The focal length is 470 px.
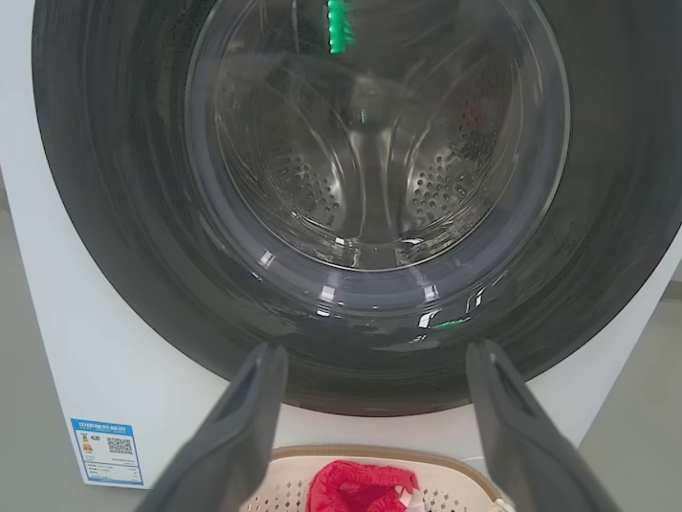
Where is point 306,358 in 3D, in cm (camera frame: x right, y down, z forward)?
(-3.2, 10.1, 45.1)

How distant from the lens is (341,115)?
0.428 m

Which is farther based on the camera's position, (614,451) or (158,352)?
(614,451)

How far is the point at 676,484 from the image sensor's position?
709 mm

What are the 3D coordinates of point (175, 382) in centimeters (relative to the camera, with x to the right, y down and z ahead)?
(-17.9, 13.9, 51.0)

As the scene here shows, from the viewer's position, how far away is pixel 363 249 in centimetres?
48.2

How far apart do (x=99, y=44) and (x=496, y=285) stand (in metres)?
0.372

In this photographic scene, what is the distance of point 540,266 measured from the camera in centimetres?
40.7

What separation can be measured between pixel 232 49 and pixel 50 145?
159mm

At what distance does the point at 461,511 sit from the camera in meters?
0.518

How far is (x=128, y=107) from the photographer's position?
1.247 feet

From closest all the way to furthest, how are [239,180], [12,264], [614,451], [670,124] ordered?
[670,124] → [239,180] → [614,451] → [12,264]

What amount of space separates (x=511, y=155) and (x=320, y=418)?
13.63 inches

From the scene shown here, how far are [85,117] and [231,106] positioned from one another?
112 millimetres

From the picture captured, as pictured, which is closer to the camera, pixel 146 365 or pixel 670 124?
pixel 670 124

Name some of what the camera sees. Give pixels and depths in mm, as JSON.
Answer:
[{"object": "steel drum", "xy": [376, 176], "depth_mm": 452}]

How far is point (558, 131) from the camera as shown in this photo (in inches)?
14.97

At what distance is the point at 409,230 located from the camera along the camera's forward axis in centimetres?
47.1
